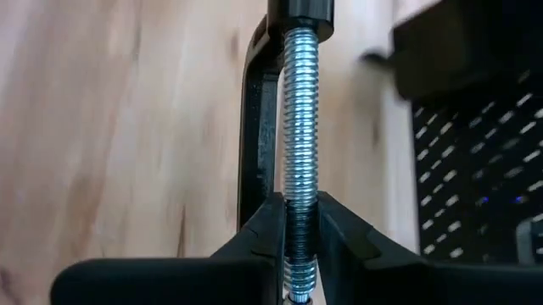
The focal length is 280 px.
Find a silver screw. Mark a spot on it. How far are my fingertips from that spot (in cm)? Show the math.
Where the fingertips would meet: pixel (299, 201), depth ~ 10.9 cm
Silver screw: pixel (300, 87), depth ~ 9.2 cm
Ahead = object depth - fingertip depth = 9.2 - 10.9 = -1.7 cm
Right of the fingertips ~ -0.1 cm
Down from the fingertips ~ -4.1 cm
Distance = sqrt(ahead**2 + right**2 + down**2) = sqrt((-1.7)**2 + (-0.1)**2 + (-4.1)**2) = 4.4 cm
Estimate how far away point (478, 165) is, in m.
0.263
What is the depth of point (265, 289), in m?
0.037
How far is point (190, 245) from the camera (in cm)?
18.6
